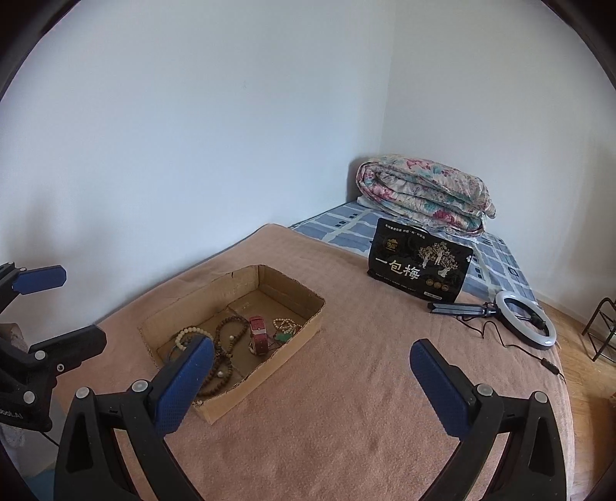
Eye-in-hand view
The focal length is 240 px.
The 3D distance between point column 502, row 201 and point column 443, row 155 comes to 20.2 inches.
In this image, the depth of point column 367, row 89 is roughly 39.1 inches.
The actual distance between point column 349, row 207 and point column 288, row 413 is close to 41.6 inches.
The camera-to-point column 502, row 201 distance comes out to 45.2 inches.
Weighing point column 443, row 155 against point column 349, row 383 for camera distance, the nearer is point column 349, row 383.
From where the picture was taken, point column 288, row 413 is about 10.5 inches away.
